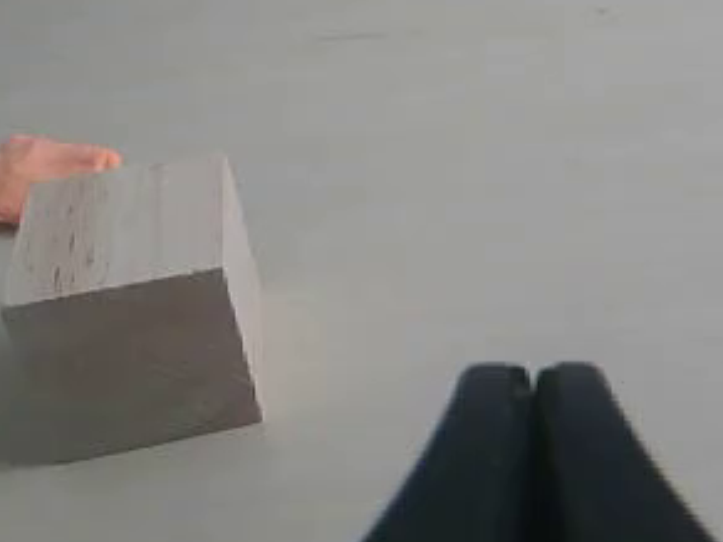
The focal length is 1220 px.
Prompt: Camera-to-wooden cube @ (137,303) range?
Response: 34.6 centimeters

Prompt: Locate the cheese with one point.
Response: Not in the image

